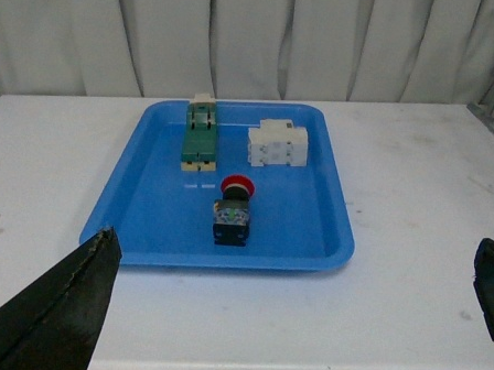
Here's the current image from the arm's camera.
Which horizontal direction does the blue tray at x=150, y=235 take toward the button at x=232, y=213 in this image, right or left? right
do the fingertips overshoot the blue tray at x=150, y=235 when the gripper goes 6.4 inches forward? (Y/N) N
